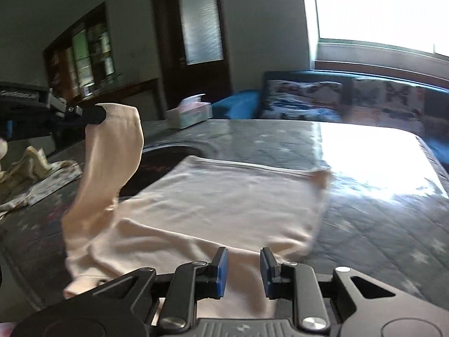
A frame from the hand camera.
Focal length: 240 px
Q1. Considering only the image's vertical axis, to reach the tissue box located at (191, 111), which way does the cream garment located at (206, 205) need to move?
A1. Up

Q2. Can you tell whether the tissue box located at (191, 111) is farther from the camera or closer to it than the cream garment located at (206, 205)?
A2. Farther

